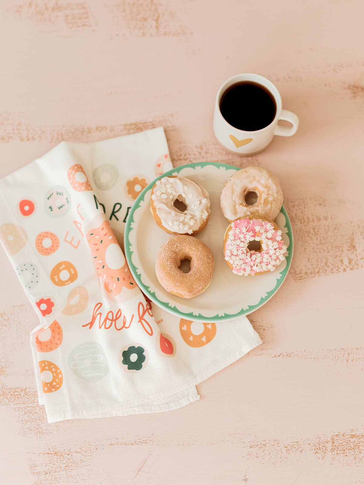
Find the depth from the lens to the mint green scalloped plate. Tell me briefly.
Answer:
It's 27.7 inches away.
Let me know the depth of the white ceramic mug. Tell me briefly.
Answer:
The white ceramic mug sits about 26.9 inches away.
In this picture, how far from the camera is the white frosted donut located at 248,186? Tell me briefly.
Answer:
Approximately 27.1 inches.
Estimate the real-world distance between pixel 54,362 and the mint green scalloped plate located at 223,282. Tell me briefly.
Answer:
Close to 10.1 inches.
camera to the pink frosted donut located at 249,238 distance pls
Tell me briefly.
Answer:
It's roughly 25.8 inches from the lens.
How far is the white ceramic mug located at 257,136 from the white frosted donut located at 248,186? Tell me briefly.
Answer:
2.7 inches
